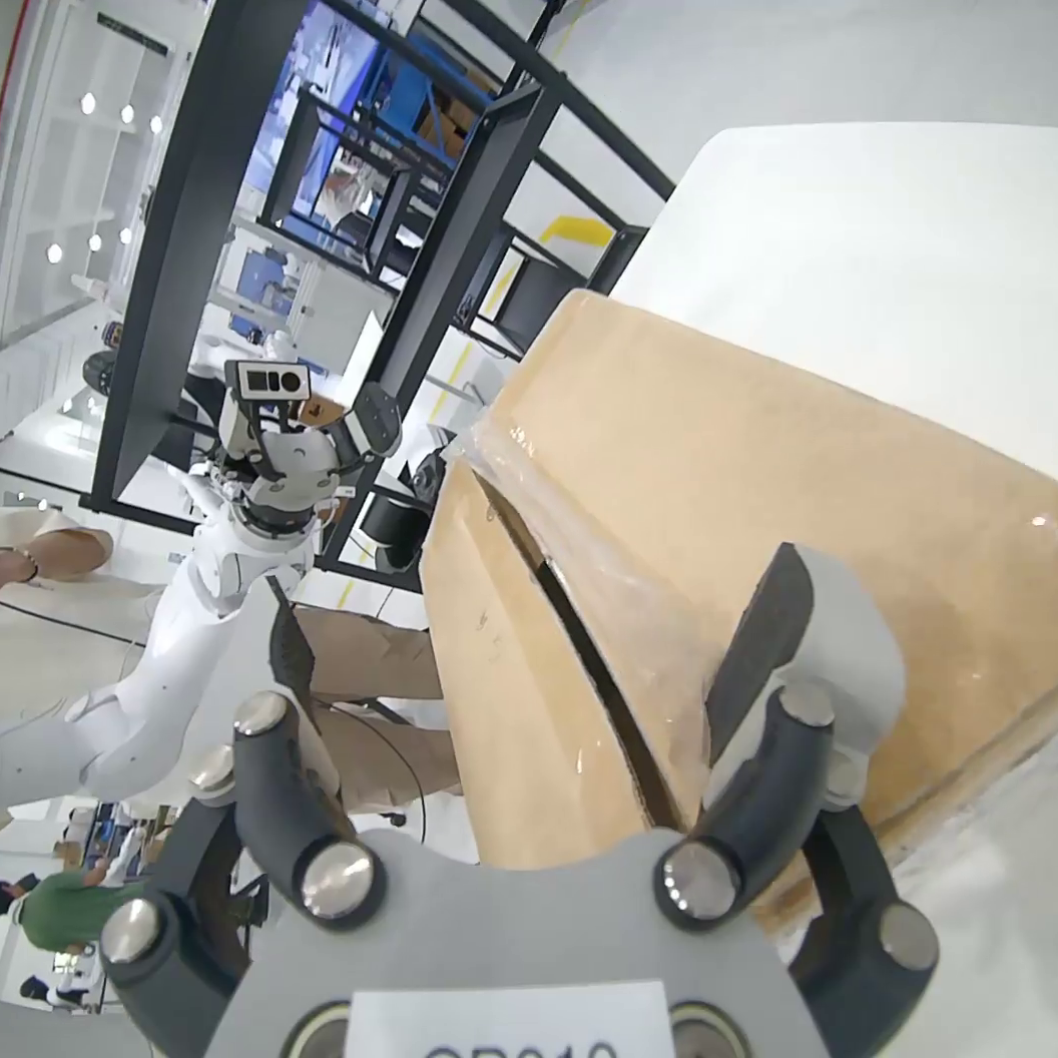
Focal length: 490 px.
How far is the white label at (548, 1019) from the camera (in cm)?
5.2
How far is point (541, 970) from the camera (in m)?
0.05
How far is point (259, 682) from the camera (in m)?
0.09
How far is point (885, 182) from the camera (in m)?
0.33
